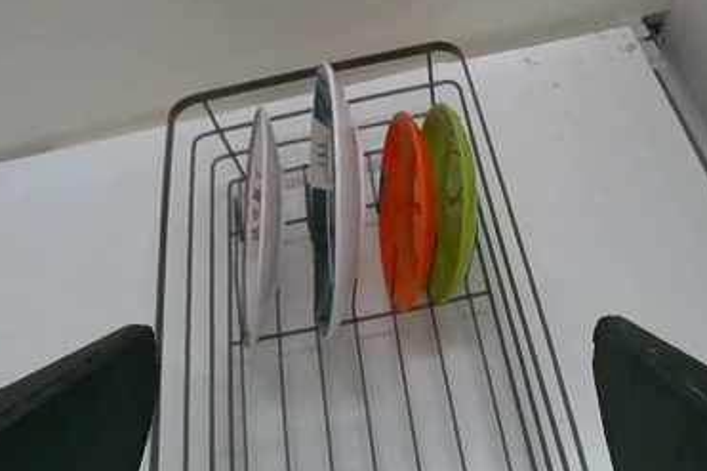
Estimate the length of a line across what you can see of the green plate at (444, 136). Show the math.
Actual size ≈ 13.1 cm
Opposite edges: (448, 107), (455, 292)
Size in the image = √((455 − 448)² + (292 − 107)²) = 185 px
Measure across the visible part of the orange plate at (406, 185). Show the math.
Actual size ≈ 13.8 cm
Opposite edges: (407, 115), (407, 307)
Size in the image = 307 − 115 = 192 px
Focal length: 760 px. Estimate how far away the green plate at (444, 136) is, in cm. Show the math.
Depth = focal length × actual size ÷ size in the image = 760 × 13.1 ÷ 185 = 53.8 cm
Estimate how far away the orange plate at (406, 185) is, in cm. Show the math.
Depth = focal length × actual size ÷ size in the image = 760 × 13.8 ÷ 192 = 54.6 cm
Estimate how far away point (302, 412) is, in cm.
57.1
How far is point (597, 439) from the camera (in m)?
0.52
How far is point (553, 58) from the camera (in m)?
0.75
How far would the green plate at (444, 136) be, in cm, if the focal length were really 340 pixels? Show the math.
Depth = focal length × actual size ÷ size in the image = 340 × 13.1 ÷ 185 = 24.1 cm
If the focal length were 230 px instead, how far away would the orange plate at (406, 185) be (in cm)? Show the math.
Depth = focal length × actual size ÷ size in the image = 230 × 13.8 ÷ 192 = 16.5 cm
